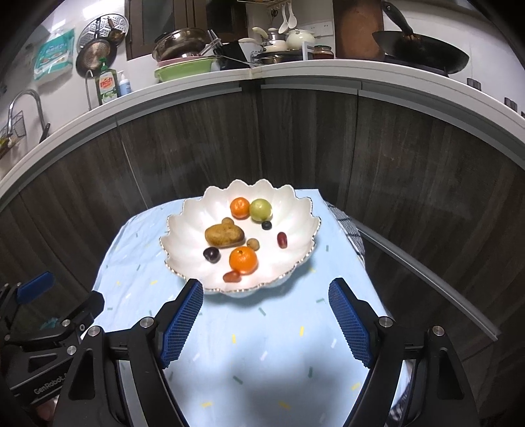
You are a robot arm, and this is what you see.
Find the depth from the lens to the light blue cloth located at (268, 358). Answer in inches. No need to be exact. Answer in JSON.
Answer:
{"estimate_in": 9}
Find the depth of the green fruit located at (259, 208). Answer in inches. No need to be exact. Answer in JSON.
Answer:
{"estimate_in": 16}
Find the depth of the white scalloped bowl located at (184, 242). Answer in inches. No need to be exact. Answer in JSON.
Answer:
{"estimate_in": 15}
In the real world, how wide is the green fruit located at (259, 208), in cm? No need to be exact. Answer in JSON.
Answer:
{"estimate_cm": 5}
